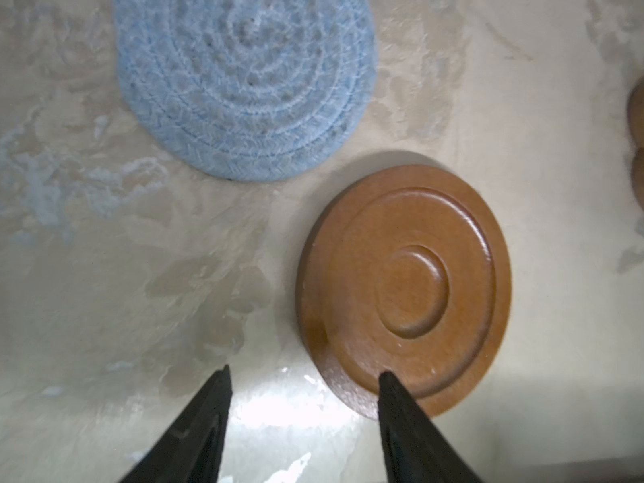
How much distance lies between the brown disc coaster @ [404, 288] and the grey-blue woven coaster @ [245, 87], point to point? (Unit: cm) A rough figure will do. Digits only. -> 11
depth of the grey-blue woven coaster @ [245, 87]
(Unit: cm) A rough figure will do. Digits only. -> 10
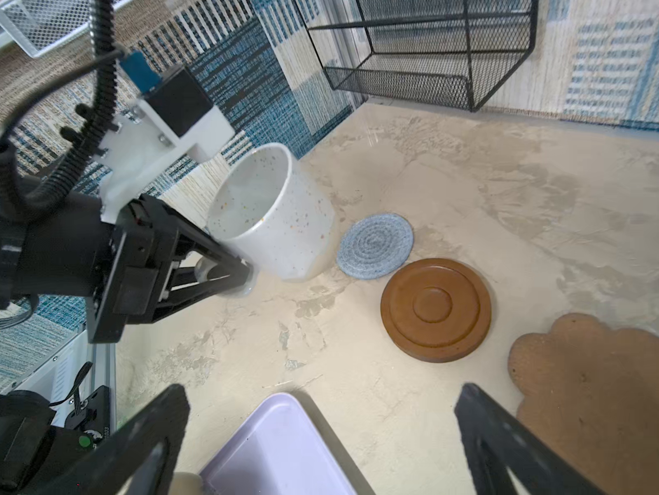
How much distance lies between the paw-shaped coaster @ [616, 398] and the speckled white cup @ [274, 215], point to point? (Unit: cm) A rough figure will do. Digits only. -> 28
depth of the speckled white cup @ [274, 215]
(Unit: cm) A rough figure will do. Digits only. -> 19
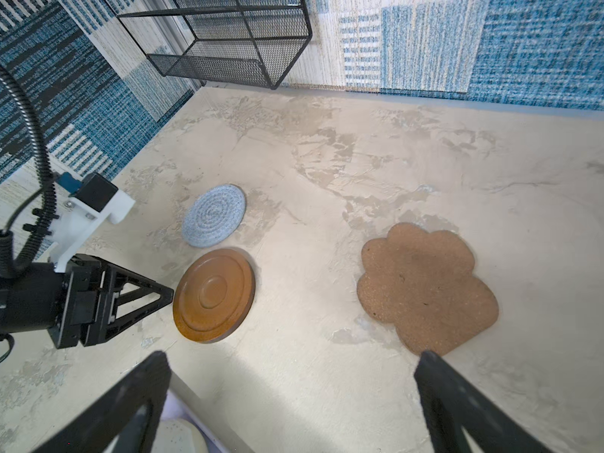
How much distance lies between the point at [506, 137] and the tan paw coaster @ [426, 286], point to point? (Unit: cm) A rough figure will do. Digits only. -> 21
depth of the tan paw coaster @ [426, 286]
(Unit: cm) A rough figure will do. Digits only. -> 25
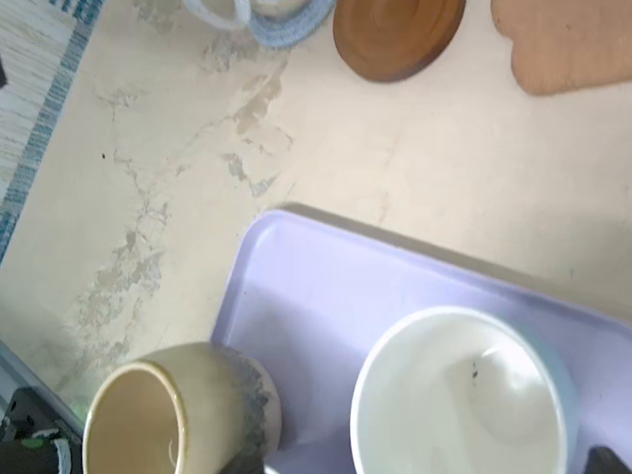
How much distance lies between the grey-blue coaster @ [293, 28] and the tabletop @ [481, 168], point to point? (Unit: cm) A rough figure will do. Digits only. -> 22
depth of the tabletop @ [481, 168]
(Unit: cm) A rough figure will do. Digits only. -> 27
